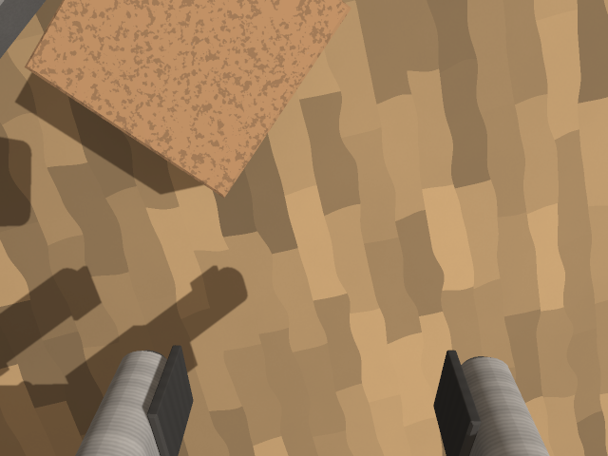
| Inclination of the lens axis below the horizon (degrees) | 76 |
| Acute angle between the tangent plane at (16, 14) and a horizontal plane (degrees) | 90 |
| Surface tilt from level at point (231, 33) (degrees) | 0 |
